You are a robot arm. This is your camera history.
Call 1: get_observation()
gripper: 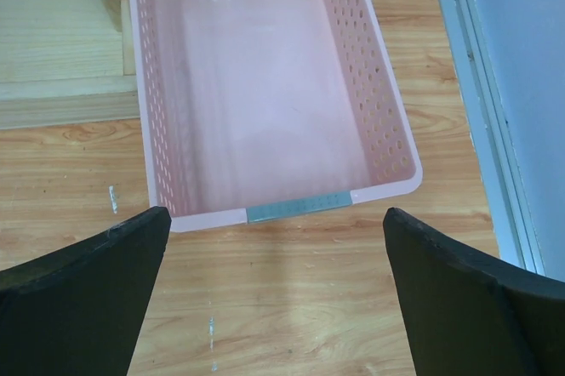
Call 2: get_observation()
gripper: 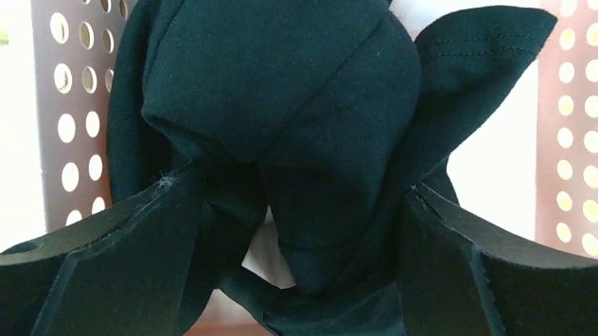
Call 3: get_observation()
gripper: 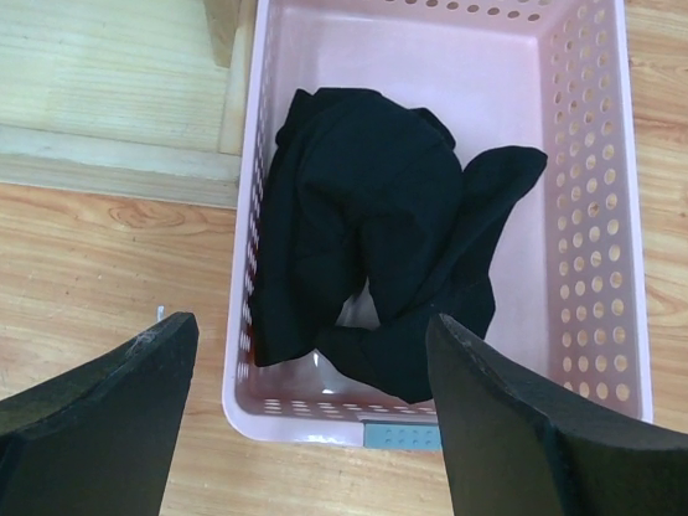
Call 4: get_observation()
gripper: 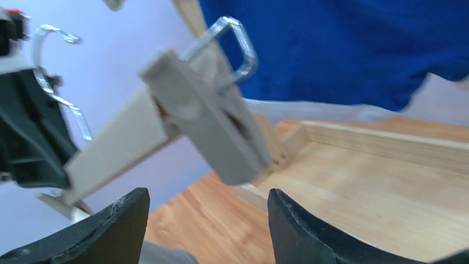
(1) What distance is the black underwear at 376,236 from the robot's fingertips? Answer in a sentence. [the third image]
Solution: It measures 13.0 cm.
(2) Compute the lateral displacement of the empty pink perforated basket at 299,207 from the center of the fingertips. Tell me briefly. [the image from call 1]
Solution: 1.2 cm right.
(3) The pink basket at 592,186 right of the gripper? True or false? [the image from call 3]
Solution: True.
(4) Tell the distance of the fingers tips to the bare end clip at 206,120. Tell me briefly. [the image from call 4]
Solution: Estimated at 4.4 cm.
